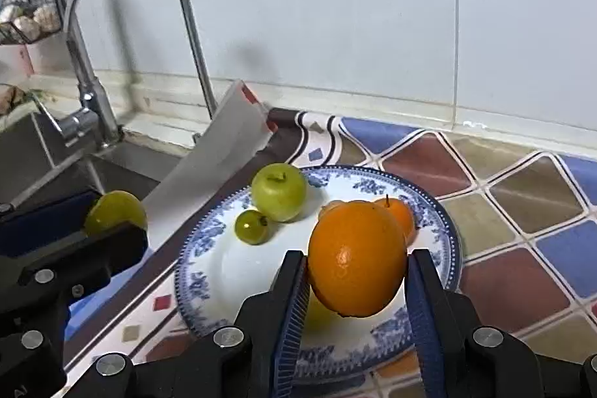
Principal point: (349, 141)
Prompt: Measured from the camera, what are the coordinates of the green apple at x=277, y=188 along x right, y down, z forward? Please use centimetres.
Response: (-6.5, 2.8, 31.9)

